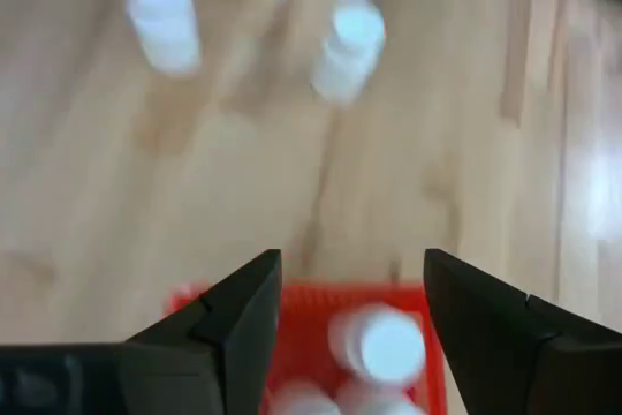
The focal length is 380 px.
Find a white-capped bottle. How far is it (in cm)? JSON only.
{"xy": [162, 17], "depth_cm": 23.5}
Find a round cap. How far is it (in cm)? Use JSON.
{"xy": [391, 340], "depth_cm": 18.8}
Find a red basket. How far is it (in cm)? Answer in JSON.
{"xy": [311, 301], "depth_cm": 25.8}
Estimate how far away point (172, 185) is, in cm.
25.7
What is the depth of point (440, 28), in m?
0.342
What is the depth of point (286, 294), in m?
0.255
